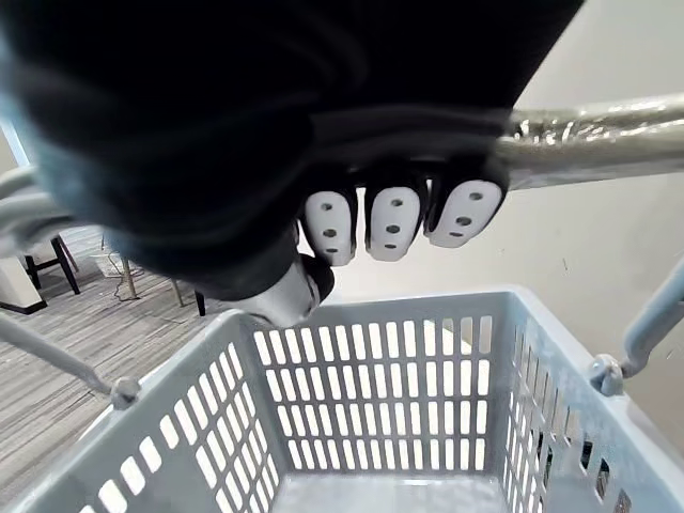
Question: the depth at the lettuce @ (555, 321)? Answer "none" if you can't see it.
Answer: none

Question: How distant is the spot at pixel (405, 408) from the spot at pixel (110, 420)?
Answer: 24.7 cm

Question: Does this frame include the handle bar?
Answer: Yes

